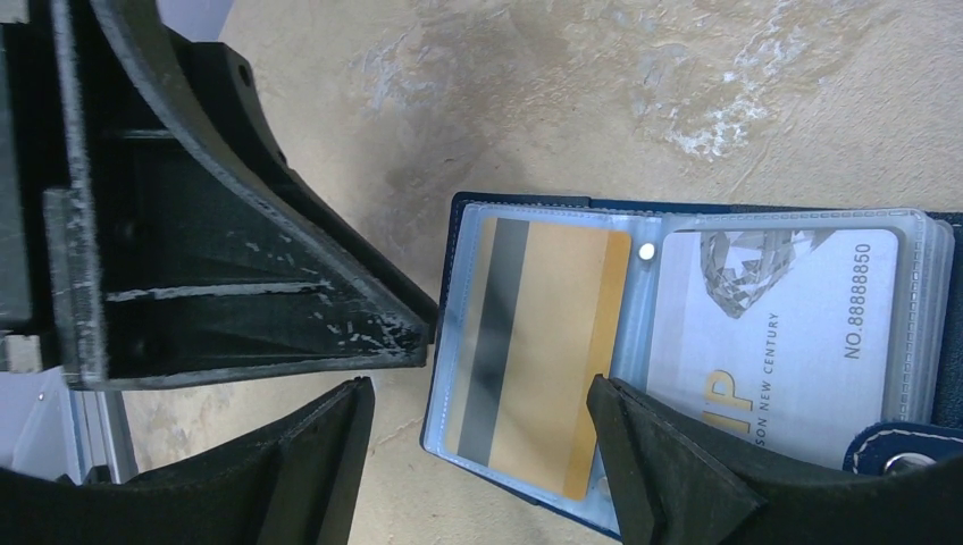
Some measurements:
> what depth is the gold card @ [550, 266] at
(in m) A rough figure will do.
0.16 m
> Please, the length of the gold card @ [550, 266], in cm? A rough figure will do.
9 cm
